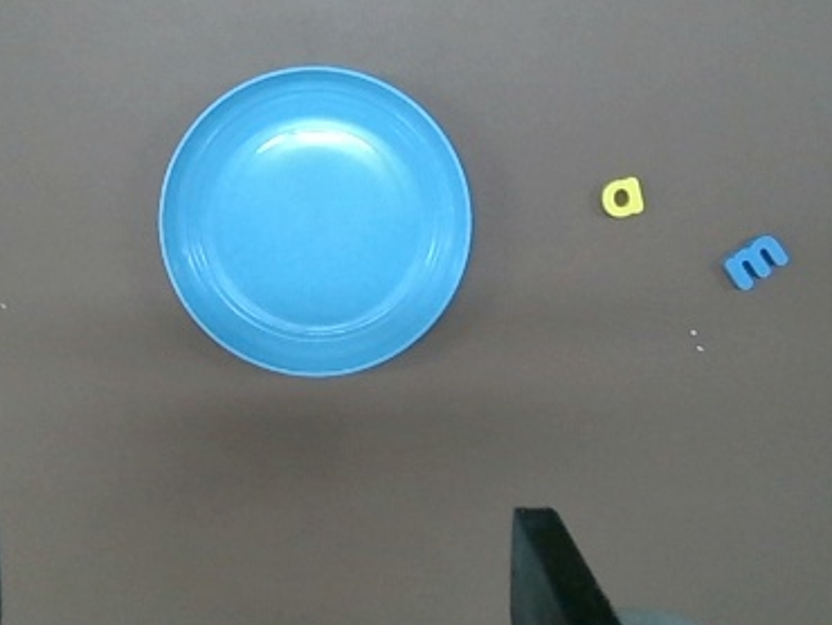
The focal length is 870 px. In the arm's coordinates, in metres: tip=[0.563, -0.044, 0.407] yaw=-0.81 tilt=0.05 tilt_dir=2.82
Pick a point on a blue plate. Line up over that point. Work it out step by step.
Blue plate: at (318, 225)
Where the gripper would land: (324, 224)
Error right in the image ≈ -0.005 m
Error up in the image ≈ -0.001 m
Image right, in the arm's axes = (cos(yaw), sin(yaw)) = (cos(-0.81), sin(-0.81)) = (0.689, -0.724)
Image up, in the arm's axes = (-sin(yaw), cos(yaw)) = (0.724, 0.689)
Move = error right × image right + error up × image up = -0.005 × (0.689, -0.724) + (-0.001) × (0.724, 0.689) = (-0.004, 0.003) m
Goal = tip + move = (0.563, -0.044) + (-0.004, 0.003) = (0.559, -0.041) m
Distance to move = √((-0.004)² + 0.003²) = 0.005 m
Lined up already (within 0.02 m)? 0.005 < 0.02, so yes
